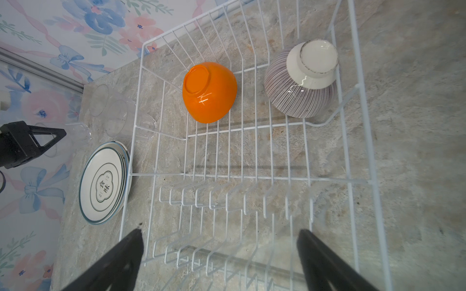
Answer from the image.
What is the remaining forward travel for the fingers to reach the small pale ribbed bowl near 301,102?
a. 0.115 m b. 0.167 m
b
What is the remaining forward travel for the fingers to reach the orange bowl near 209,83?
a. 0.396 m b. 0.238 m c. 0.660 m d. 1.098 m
b
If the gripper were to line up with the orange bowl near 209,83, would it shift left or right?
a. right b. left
b
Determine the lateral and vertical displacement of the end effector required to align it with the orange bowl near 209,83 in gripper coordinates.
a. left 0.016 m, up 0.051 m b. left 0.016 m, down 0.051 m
a
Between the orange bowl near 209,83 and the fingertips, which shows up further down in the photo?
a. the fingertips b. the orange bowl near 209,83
a
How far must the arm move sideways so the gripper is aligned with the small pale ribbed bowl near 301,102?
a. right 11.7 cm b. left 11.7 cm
a
